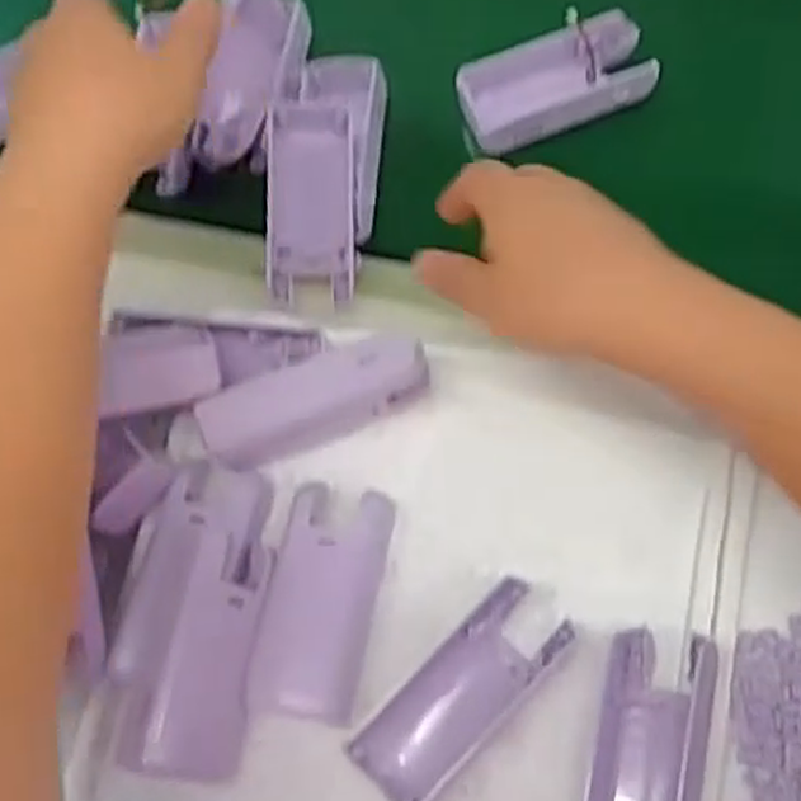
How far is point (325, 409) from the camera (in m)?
0.449
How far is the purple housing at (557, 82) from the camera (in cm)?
55.3
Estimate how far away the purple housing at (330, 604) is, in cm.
44.1
